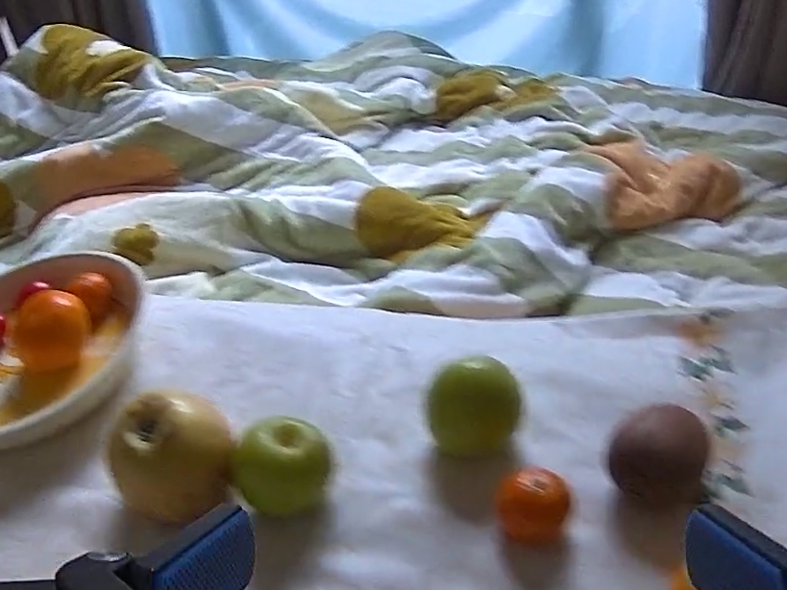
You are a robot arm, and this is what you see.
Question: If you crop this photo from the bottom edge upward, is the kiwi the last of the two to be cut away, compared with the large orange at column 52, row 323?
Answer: No.

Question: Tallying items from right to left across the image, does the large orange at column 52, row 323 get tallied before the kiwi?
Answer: No.

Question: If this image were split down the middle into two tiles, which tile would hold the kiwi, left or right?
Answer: Right.

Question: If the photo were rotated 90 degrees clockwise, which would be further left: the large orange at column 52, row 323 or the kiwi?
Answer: The kiwi.

